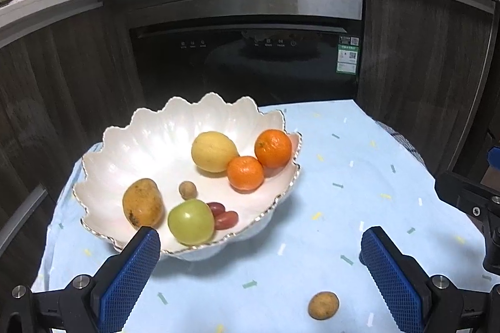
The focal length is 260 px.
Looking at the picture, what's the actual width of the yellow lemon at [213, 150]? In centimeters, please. Around 5.3 cm.
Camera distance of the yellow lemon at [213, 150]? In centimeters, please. Around 31.1 cm.
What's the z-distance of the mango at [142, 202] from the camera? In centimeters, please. Around 25.8 cm.
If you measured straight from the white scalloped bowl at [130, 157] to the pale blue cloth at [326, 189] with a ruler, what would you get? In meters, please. Around 0.278 m.
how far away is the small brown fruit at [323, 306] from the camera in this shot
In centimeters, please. Around 18.5 cm.
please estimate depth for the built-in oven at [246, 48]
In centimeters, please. Around 54.0 cm.
